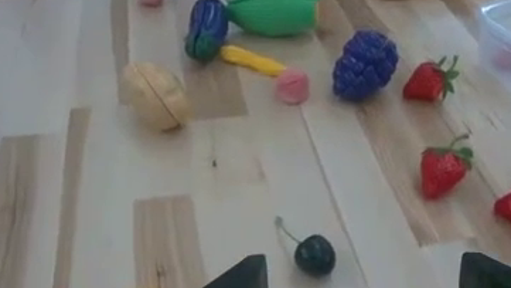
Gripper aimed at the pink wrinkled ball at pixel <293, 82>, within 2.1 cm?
no
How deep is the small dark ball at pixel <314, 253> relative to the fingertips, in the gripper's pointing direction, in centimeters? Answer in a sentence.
Along the tool axis, the small dark ball at pixel <314, 253> sits beyond the tool tip by 14.5 cm.
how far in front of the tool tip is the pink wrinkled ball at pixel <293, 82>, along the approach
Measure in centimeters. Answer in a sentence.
Measured along the approach axis, the fingertips are short of the pink wrinkled ball at pixel <293, 82> by 29.2 cm.
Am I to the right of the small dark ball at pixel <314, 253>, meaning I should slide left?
yes
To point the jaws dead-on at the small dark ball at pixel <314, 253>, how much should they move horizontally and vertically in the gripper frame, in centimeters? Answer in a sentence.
Aligning the claw with the small dark ball at pixel <314, 253> in the gripper's own frame takes 1.5 cm to the left and 7.3 cm down.
